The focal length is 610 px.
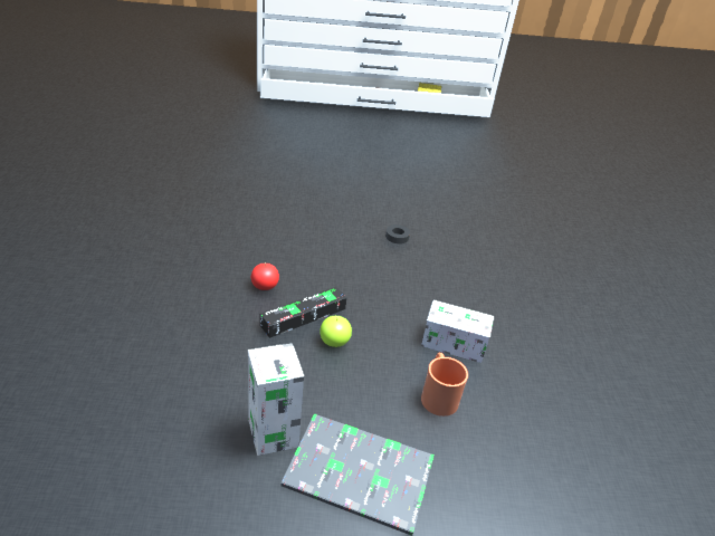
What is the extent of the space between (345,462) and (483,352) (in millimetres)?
395

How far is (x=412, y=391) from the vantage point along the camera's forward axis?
122.1cm

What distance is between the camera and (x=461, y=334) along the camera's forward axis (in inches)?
50.17

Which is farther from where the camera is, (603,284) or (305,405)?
(603,284)

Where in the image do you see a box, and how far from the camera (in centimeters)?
(302, 312), 131.6 centimeters

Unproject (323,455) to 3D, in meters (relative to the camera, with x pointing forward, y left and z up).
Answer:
(1.067, 0.060, -0.328)

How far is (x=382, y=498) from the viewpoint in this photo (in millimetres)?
1014

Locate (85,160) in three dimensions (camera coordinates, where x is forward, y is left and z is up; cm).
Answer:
(180.6, 82.7, 32.7)

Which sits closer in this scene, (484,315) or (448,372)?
(448,372)

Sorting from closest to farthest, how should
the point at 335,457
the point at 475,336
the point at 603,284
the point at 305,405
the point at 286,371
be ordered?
the point at 286,371 → the point at 335,457 → the point at 305,405 → the point at 475,336 → the point at 603,284

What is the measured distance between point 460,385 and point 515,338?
29.5 centimetres

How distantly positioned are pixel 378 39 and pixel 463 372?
147.0cm

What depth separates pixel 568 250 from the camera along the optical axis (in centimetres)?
167.9

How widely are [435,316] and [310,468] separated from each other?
42.3 centimetres

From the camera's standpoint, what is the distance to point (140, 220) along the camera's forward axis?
1.587 metres

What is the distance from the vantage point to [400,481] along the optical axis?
104.3cm

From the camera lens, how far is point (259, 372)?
96.8cm

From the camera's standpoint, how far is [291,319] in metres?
1.301
